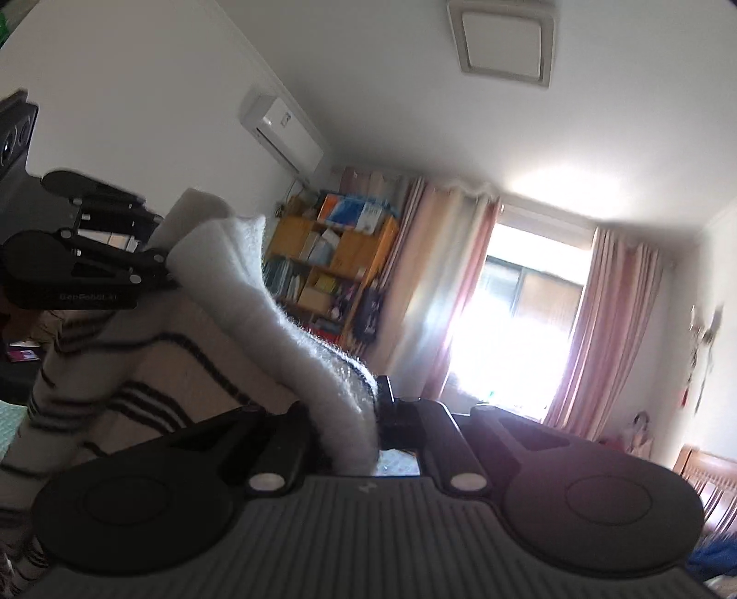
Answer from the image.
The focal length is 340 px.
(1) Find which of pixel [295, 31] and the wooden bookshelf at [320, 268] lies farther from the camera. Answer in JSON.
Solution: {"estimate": "wooden bookshelf at [320, 268]"}
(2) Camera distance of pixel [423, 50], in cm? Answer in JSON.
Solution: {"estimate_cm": 159.8}
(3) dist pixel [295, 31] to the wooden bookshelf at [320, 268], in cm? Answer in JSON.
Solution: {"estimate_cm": 188.2}
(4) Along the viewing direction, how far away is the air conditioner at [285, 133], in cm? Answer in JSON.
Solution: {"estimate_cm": 251.4}
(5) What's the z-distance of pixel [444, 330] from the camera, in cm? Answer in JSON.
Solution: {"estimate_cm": 272.4}
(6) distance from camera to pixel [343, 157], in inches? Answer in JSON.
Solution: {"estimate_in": 132.8}
